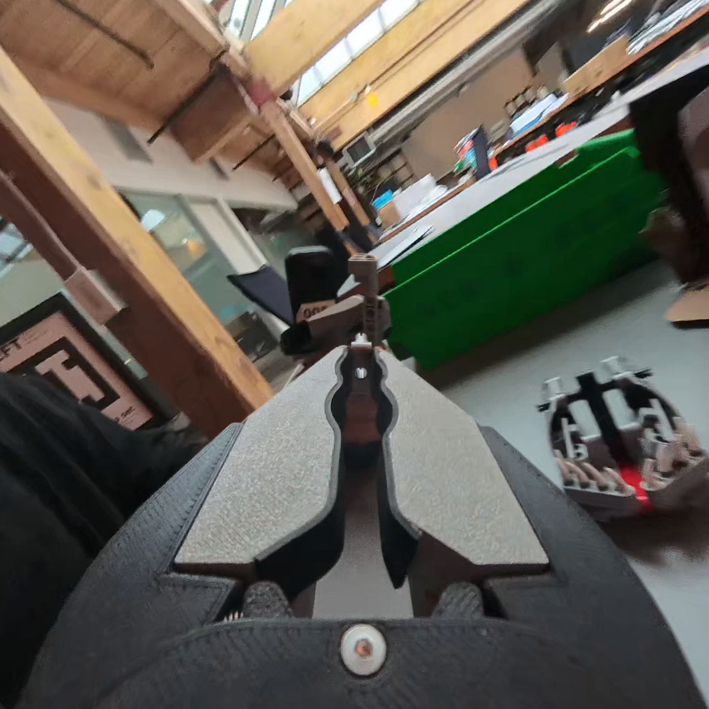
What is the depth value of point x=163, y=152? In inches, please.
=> Approximately 183.7 in
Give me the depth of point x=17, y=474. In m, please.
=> Approximately 0.315 m
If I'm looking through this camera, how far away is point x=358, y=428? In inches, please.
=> Approximately 12.0 in
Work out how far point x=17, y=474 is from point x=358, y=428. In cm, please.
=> Approximately 28.7 cm
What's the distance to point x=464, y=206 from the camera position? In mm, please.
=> Approximately 1064 mm
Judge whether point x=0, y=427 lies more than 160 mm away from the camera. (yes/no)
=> Yes
